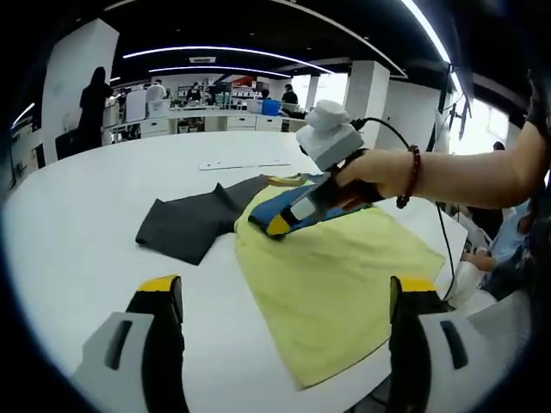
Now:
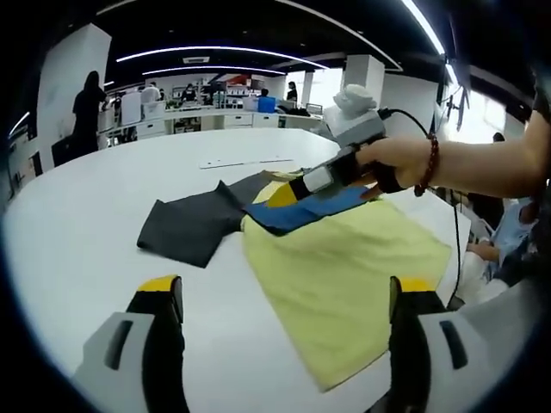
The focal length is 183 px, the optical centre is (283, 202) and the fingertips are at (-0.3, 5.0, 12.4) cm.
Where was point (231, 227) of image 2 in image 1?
[225, 228]
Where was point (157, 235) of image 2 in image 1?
[155, 232]
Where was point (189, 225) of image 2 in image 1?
[186, 225]
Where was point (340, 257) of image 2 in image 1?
[330, 262]
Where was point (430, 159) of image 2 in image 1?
[412, 171]
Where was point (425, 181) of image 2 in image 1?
[408, 193]
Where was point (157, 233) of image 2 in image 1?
[155, 231]
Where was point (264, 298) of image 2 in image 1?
[251, 298]
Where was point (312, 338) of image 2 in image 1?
[295, 338]
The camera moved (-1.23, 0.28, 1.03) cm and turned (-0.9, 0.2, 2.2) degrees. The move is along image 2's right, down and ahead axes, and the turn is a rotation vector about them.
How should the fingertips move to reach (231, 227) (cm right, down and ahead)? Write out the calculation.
In image 1: (225, 228)
Lens distortion: small
Corrected for the turn = (225, 228) rotated by (0.9, -0.2, -2.2) degrees = (225, 227)
Disparity in x = 225 - 231 = -6 px, too small to triangulate
Depth ≈ 26.8 cm
Right of the camera ≈ -8.0 cm
Down from the camera ≈ 3.8 cm
From the fingertips = (right, down, depth) - fingertips = (-8.0, 3.8, 26.8) - (-0.3, 5.0, 12.4) = (-7.7, -1.2, 14.4) cm
Between the fingers? no
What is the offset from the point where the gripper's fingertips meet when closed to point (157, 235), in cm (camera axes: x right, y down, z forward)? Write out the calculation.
In image 1: (155, 232)
Lens distortion: too large to triangulate
Depth ≈ 21.9 cm
Right of the camera ≈ -18.7 cm
Down from the camera ≈ 4.8 cm
From the fingertips = (right, down, depth) - fingertips = (-18.7, 4.8, 21.9) - (-0.3, 5.0, 12.4) = (-18.4, -0.2, 9.5) cm
Between the fingers? no
